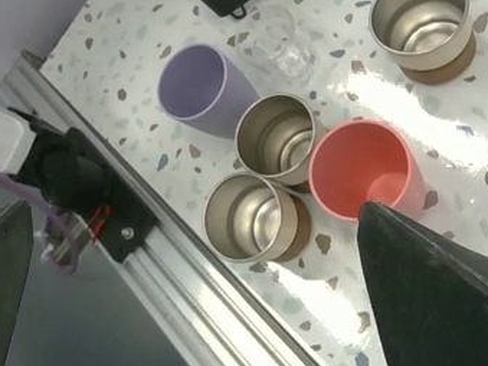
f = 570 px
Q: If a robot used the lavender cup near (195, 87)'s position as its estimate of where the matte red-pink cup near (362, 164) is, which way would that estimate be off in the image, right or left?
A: Left
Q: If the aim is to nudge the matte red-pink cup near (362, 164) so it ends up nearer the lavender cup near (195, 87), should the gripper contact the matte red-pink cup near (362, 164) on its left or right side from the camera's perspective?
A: Right
